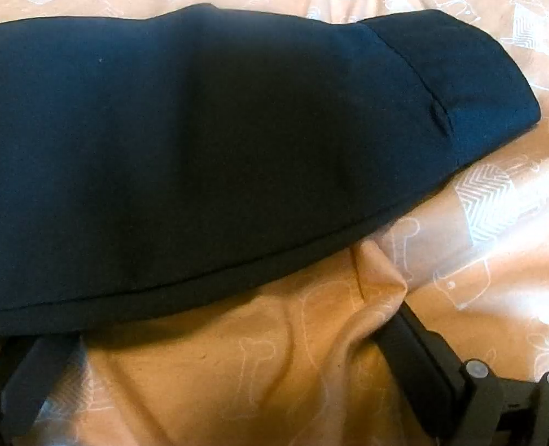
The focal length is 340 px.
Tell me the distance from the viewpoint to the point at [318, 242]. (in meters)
0.103 meters
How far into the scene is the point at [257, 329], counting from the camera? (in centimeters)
10.3 centimeters
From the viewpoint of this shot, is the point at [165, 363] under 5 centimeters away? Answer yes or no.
no
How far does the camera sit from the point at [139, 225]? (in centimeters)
9.5 centimeters
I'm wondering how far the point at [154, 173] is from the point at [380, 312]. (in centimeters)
8.5 centimeters
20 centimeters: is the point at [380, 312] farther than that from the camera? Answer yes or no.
no
